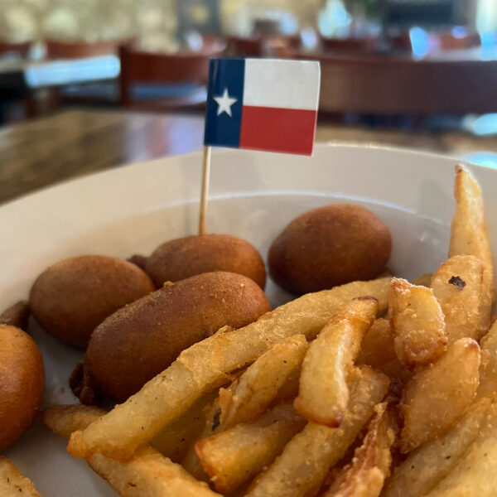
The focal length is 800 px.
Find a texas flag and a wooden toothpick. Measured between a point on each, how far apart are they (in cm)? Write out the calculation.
Texas flag: at (262, 104), depth ≈ 24.6 cm
Wooden toothpick: at (205, 189), depth ≈ 25.5 cm
Gap in the image plane ≈ 3.1 cm
Depth gap = 25.5 − 24.6 = 0.9 cm
Total distance = √(gap in the image plane² + depth gap²) = √(3.1² + 0.9²) = 3.2 cm
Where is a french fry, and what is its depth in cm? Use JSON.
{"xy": [209, 369], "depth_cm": 18.5}
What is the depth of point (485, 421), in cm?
17.5
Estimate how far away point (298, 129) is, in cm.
24.4
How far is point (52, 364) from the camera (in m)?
0.230
